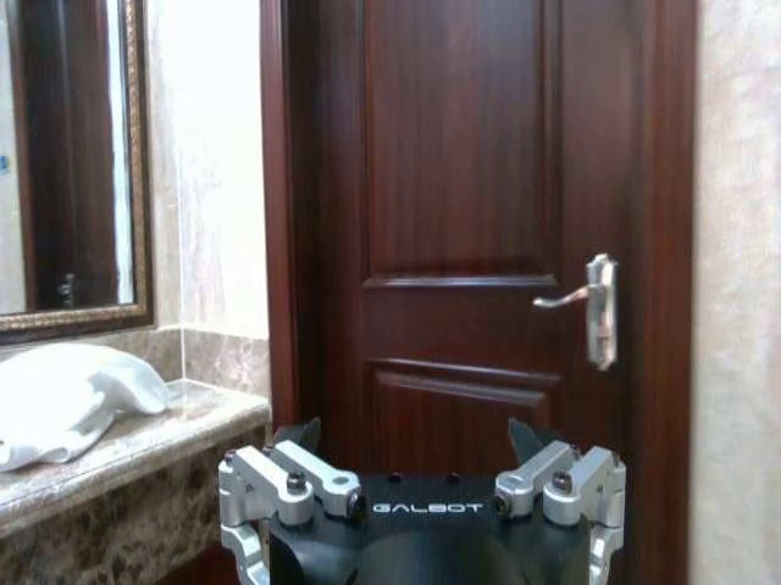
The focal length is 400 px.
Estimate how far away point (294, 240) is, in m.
0.920
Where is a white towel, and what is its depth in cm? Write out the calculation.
Location: (67, 395)
Opposite edges: (72, 343), (88, 449)
Span in pixels = sqrt((88 - 72)^2 + (449 - 343)^2) = 107 px
Real span ≈ 18.8 cm
Depth = focal length * real span / span in pixels = 400 * 18.8 / 107 = 70.3 cm
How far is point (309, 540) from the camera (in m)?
0.111
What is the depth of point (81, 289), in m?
1.676
